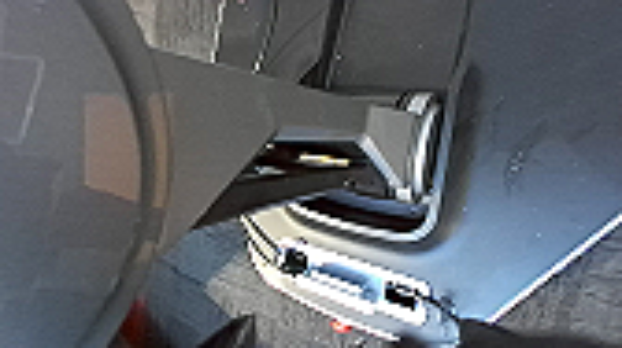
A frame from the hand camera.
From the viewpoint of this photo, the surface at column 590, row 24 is 343 mm away.
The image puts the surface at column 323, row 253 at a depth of 474 mm.
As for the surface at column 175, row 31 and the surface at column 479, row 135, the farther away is the surface at column 175, row 31.
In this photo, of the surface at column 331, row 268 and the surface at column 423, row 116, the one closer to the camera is the surface at column 423, row 116.
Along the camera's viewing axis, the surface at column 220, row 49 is 613 mm out.
